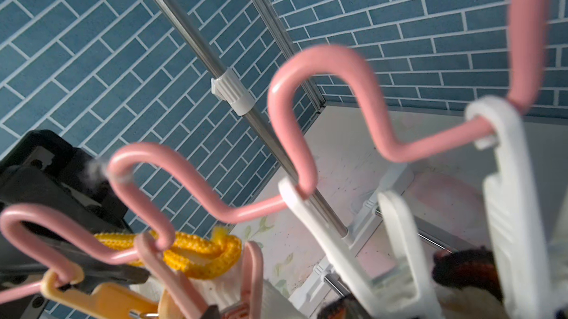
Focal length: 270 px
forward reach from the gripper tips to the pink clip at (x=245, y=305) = 1 centimeter
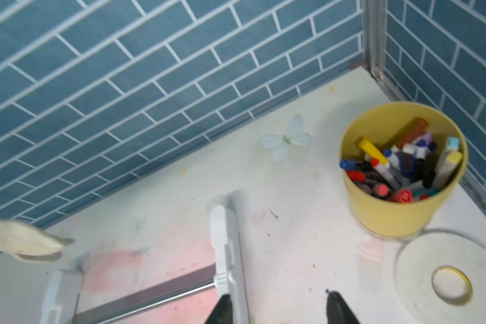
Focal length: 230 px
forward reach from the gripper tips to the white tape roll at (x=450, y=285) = 14 centimeters
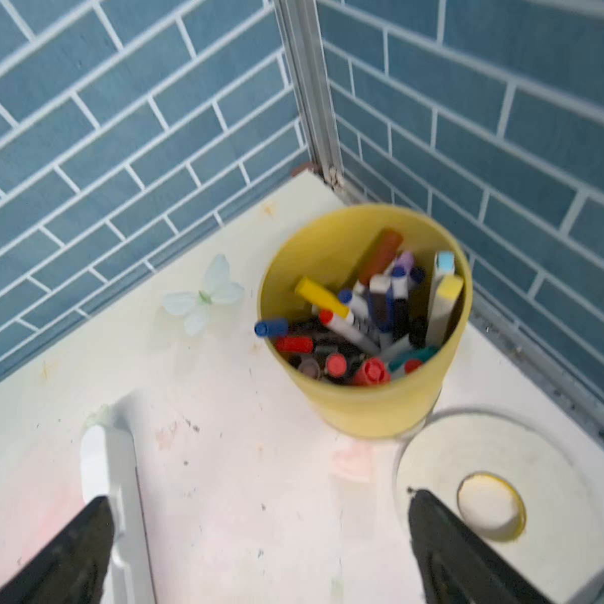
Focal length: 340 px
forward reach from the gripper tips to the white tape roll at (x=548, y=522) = 9 centimeters
